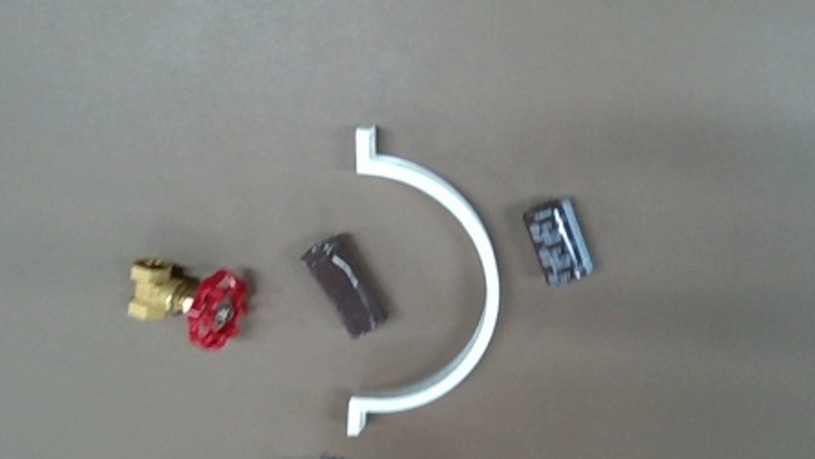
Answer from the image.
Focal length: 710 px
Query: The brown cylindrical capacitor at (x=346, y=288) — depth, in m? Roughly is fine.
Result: Around 0.44 meters.
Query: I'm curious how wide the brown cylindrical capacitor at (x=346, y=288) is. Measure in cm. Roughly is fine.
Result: I'd say 3 centimeters.
